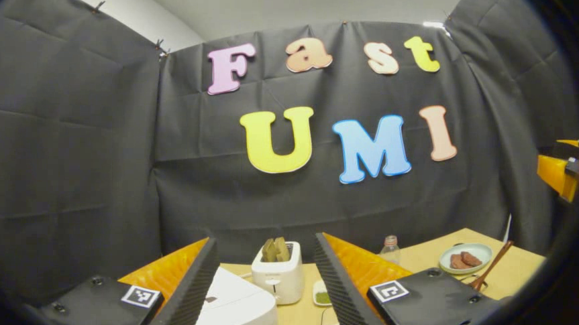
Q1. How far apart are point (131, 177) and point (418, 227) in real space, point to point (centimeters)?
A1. ~147.3 centimetres

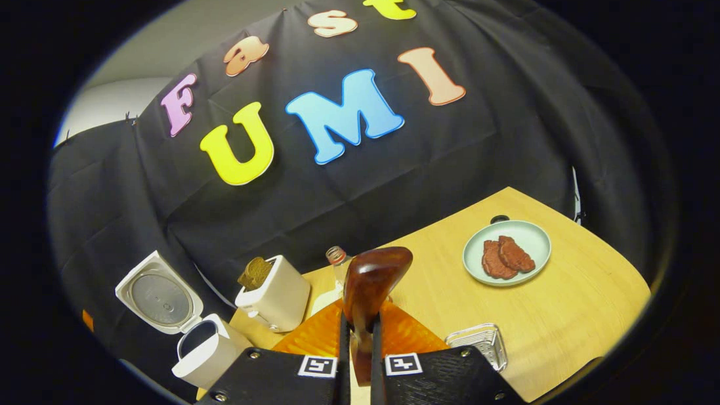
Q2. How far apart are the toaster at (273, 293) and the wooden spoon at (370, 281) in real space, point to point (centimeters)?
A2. ~50.0 centimetres

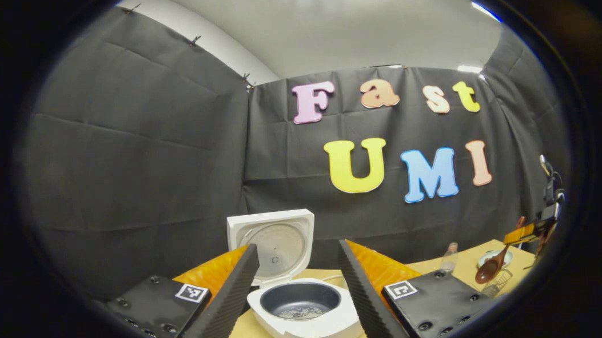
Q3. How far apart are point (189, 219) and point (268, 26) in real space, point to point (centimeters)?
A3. ~287.2 centimetres

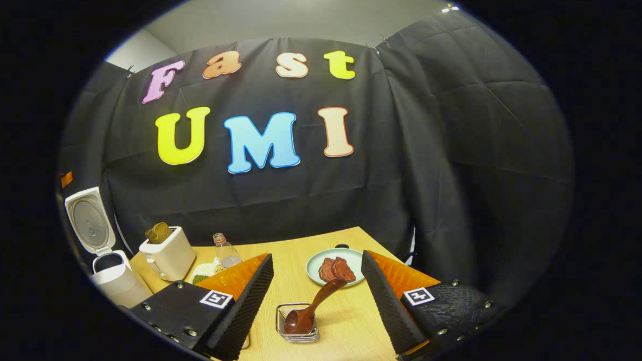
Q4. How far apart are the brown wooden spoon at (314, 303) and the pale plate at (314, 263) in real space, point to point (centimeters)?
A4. ~29.3 centimetres

